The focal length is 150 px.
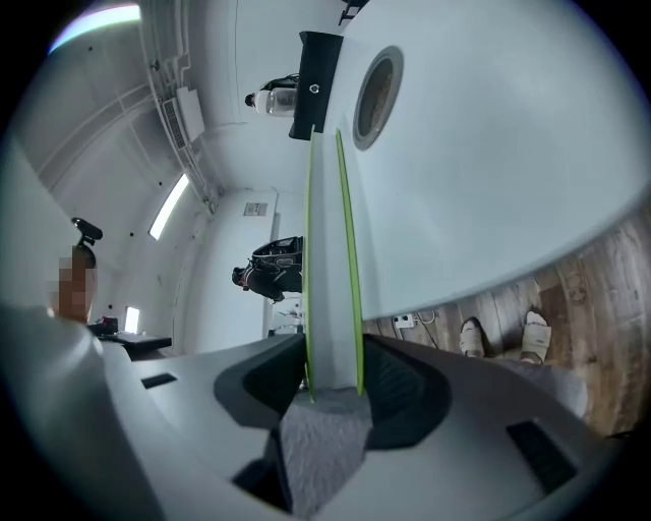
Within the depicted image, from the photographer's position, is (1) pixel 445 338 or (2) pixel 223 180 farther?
(2) pixel 223 180

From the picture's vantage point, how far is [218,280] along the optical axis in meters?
2.741

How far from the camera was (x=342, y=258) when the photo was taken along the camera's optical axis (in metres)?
0.119

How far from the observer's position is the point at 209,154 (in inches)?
101.31

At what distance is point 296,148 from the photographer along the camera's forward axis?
9.561ft

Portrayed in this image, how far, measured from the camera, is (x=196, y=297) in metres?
2.493

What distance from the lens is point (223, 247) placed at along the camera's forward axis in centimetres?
303.4

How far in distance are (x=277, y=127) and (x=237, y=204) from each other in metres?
2.162

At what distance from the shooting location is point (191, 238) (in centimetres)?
252.1

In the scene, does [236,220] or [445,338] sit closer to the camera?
[445,338]

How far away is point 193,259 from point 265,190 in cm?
258.0

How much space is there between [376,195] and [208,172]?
15.427ft

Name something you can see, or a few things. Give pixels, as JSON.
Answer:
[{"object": "green-edged book", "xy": [335, 285]}]

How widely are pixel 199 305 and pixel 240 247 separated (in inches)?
58.97

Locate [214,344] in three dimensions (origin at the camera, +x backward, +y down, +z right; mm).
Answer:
(-2244, 1592, -2198)

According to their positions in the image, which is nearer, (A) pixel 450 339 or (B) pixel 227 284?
(A) pixel 450 339

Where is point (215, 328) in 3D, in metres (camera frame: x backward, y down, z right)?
(-2.370, 1.308, -2.215)

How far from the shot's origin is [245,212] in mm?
3520
